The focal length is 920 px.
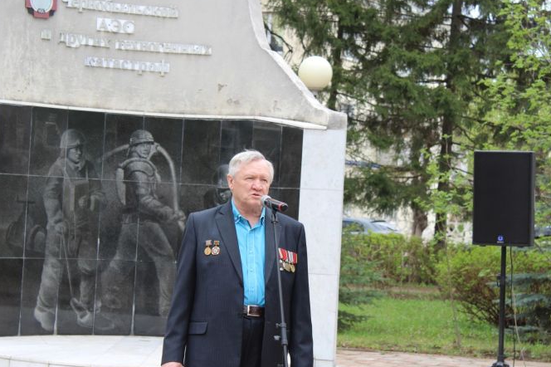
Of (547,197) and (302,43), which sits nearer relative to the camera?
(547,197)

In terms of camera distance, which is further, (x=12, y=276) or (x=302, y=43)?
(x=302, y=43)

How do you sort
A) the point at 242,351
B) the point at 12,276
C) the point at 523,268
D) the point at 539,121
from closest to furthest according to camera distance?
the point at 242,351 < the point at 12,276 < the point at 539,121 < the point at 523,268

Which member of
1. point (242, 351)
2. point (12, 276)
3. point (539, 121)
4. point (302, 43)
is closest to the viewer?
point (242, 351)

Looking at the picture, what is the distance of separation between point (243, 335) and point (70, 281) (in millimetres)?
5006

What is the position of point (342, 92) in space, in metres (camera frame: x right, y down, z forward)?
(1.64, -2.23, 22.47)

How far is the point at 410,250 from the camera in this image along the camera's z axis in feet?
72.3

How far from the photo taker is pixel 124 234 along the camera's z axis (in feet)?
30.0

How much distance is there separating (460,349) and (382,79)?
1058 cm

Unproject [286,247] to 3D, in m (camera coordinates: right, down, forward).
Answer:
(0.06, 0.32, 4.58)

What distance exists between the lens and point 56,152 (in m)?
9.06

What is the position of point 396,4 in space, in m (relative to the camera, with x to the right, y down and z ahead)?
(3.06, -4.54, 23.25)

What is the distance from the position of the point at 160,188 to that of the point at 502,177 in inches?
134

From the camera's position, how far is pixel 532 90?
11.1 metres

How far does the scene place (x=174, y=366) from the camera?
171 inches

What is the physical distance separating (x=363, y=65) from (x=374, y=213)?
3738 mm

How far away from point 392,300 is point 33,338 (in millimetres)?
11406

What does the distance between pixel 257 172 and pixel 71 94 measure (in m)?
5.08

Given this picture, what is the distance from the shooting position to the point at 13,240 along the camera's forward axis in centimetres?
889

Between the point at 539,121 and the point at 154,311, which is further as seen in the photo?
the point at 539,121

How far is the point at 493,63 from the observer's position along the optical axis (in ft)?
74.5

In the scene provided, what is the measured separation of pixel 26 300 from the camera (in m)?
8.93

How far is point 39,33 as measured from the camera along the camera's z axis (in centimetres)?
901
